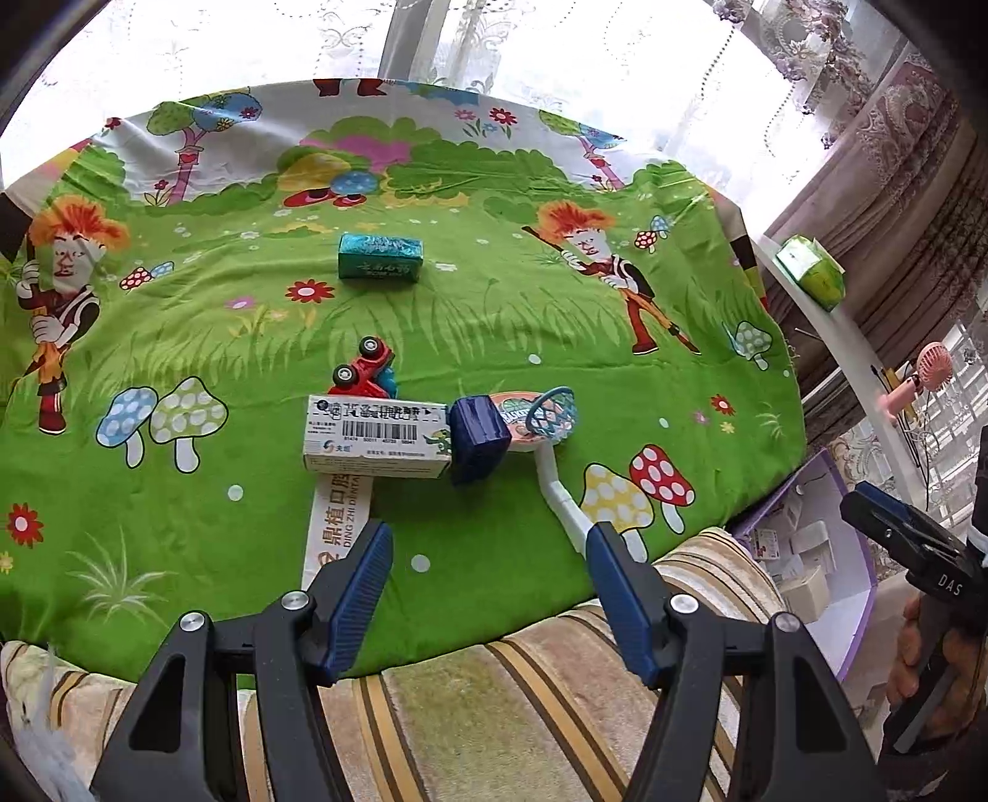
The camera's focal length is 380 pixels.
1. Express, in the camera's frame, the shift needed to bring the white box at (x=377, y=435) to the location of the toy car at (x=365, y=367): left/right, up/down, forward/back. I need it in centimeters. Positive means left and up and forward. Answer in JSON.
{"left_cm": 1.7, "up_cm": 3.8, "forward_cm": 2.9}
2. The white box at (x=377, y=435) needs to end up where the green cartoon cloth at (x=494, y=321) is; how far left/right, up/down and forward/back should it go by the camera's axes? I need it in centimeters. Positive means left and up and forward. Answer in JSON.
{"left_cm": -5.9, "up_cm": 9.0, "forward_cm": 12.3}
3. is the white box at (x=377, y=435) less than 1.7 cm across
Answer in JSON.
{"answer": false}
